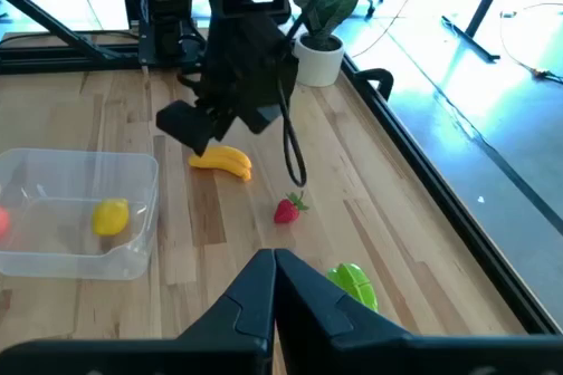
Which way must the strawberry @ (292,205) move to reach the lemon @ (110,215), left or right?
left
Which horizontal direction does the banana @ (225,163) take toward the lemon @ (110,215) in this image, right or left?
left
